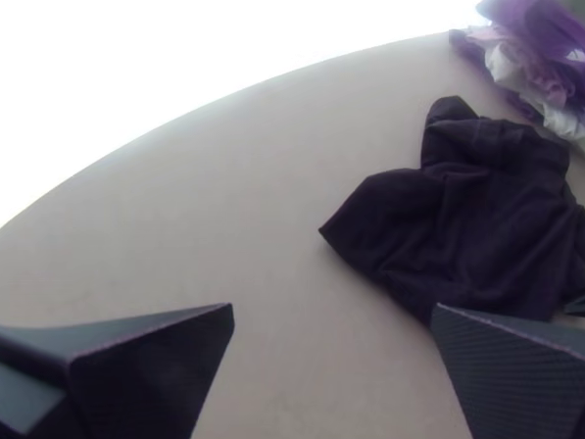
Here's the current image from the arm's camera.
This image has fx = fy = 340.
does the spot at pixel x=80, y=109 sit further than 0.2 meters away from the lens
yes
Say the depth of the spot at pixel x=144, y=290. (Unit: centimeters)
27.3 centimeters
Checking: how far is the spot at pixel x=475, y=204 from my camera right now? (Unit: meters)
0.305 meters
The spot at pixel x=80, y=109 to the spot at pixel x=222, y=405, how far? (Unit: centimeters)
39.7 centimeters
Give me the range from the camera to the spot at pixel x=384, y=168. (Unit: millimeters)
352 millimeters
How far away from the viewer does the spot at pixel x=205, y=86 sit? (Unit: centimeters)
39.8 centimeters
